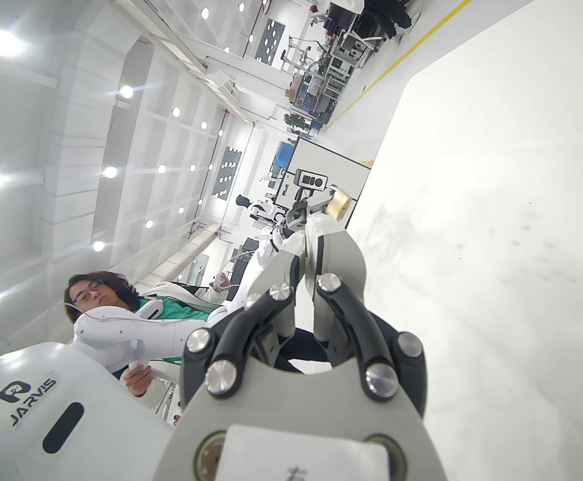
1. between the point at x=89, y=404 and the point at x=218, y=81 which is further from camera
point at x=218, y=81
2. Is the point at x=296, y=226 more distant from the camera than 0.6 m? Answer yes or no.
No
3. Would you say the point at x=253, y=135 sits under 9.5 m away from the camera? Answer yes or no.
Yes
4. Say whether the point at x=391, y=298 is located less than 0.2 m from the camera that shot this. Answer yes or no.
No
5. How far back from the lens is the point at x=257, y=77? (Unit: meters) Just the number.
4.69
